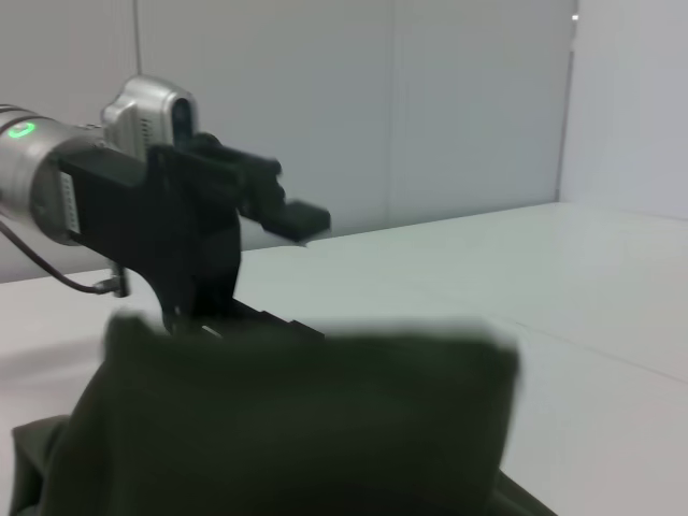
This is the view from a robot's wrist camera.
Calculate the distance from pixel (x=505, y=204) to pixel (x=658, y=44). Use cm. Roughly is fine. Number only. 36
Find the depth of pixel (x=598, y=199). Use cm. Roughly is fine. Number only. 121
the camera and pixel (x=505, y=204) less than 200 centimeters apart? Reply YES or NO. YES
